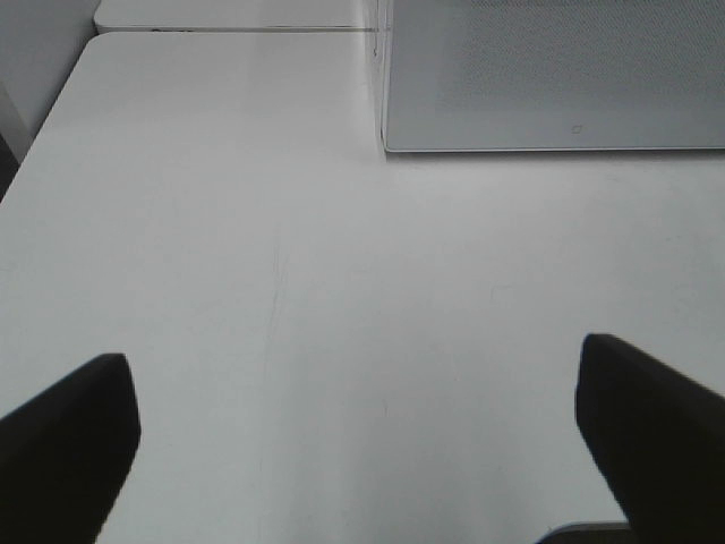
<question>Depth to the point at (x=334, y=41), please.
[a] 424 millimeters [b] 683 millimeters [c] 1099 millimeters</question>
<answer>b</answer>
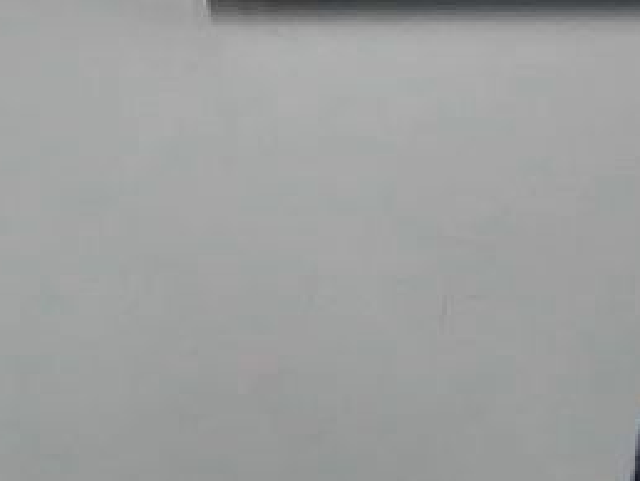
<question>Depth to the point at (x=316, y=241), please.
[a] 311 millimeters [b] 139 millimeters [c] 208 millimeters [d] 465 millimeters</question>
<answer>d</answer>
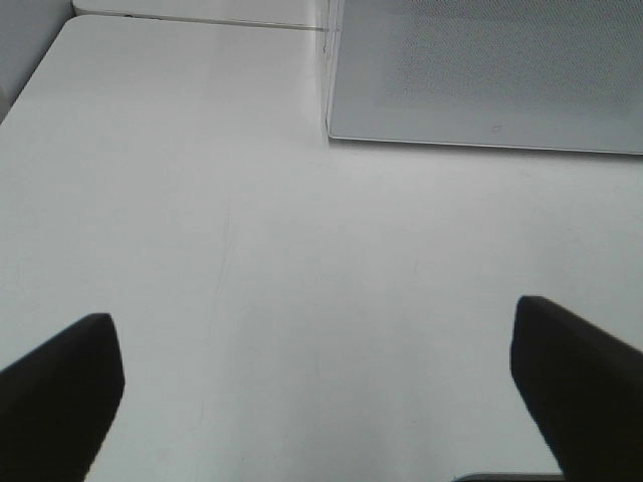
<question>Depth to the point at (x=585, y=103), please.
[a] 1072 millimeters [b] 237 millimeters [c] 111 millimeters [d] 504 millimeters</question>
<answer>d</answer>
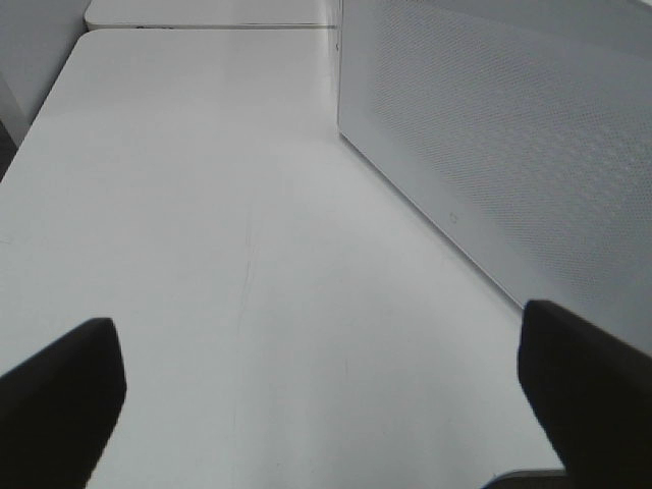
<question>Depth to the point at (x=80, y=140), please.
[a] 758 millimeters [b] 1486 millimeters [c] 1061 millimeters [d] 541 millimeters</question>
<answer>d</answer>
